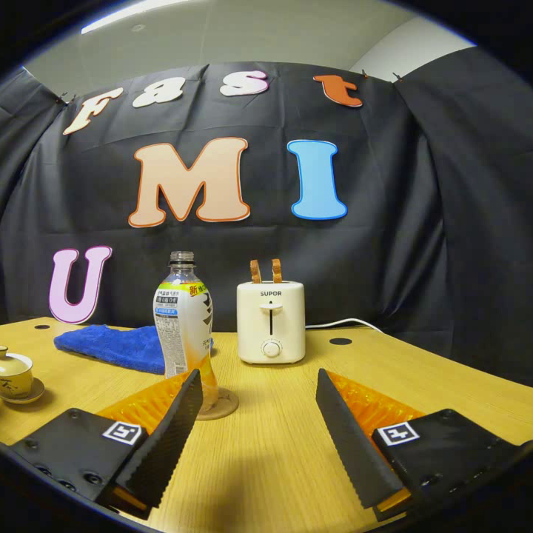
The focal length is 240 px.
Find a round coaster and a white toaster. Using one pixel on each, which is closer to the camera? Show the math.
Round coaster: pixel (226, 402), depth: about 27.5 cm
White toaster: pixel (269, 302), depth: about 41.7 cm
Compare the depths: 27.5 < 41.7
Answer: round coaster
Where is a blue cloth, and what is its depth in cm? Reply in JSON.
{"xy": [128, 349], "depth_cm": 40.0}
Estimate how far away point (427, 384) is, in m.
0.28
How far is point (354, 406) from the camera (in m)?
0.09
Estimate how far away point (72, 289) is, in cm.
68.0
